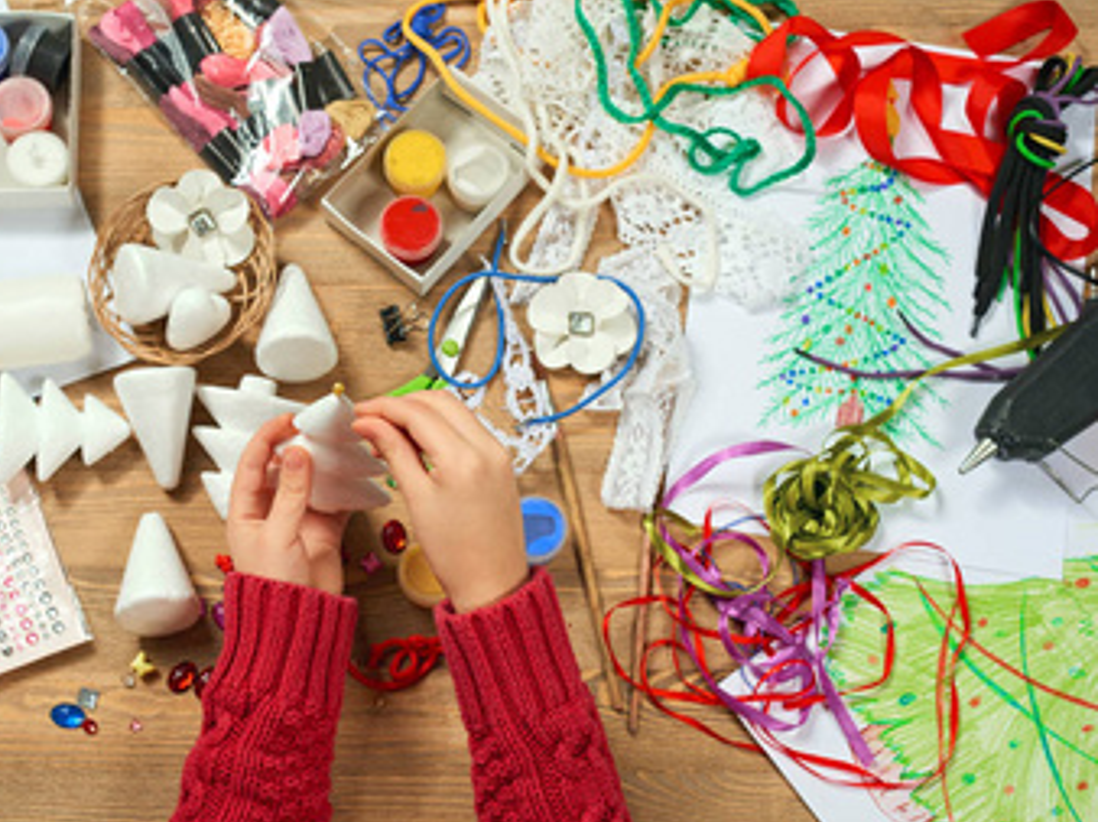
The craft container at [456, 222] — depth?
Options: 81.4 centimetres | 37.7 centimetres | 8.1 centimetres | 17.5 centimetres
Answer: 81.4 centimetres
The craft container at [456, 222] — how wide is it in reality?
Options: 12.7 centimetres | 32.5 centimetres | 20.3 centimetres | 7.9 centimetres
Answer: 7.9 centimetres
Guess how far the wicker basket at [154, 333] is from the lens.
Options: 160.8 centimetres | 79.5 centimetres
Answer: 79.5 centimetres
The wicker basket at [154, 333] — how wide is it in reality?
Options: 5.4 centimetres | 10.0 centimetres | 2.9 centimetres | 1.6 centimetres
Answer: 10.0 centimetres
